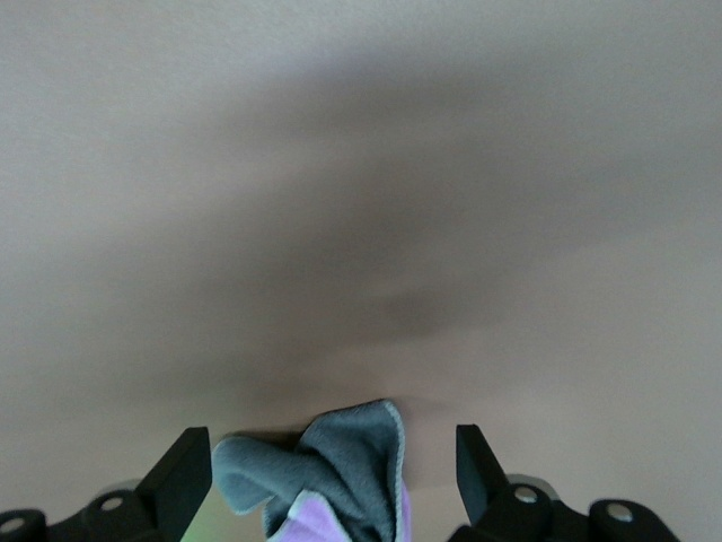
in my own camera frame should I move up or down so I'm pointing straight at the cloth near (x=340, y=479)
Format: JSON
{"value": "down"}
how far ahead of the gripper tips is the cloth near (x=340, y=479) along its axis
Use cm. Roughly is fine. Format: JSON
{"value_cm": 11}
